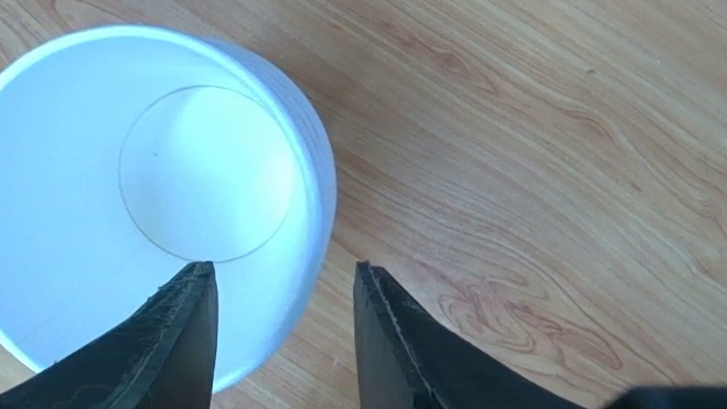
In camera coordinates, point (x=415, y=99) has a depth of 0.30 m.
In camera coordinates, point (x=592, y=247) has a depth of 0.31 m.
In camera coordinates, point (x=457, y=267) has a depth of 0.31 m.
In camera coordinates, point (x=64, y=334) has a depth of 0.18 m.
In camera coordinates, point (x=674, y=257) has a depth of 0.31 m.
